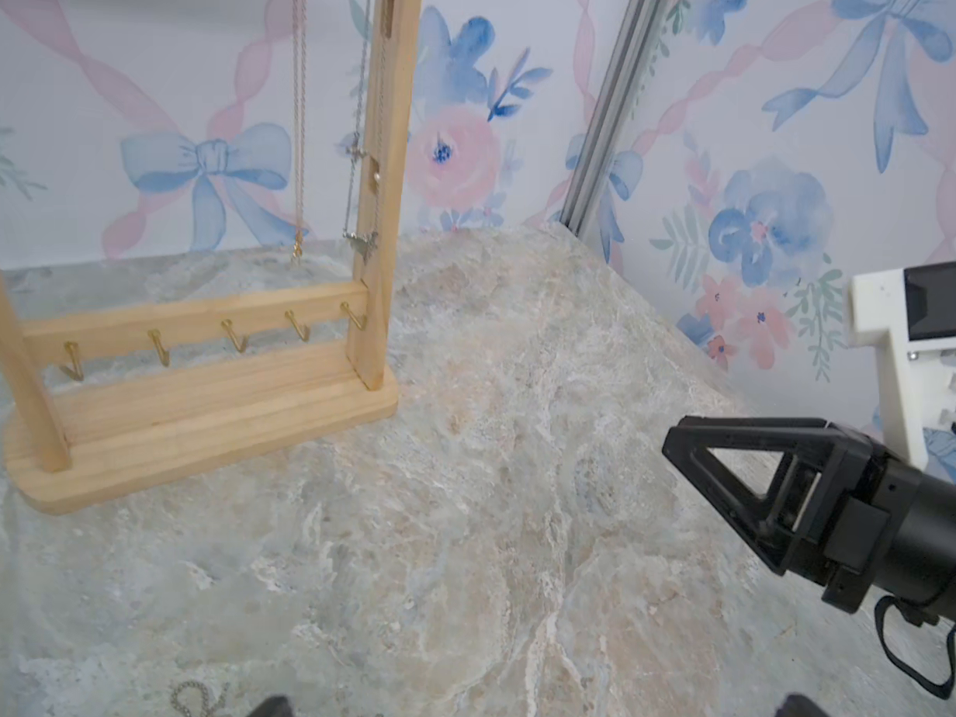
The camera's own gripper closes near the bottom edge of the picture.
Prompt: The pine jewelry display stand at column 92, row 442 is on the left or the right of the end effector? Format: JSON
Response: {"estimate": "left"}

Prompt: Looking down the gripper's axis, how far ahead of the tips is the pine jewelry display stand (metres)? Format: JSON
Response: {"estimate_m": 0.233}

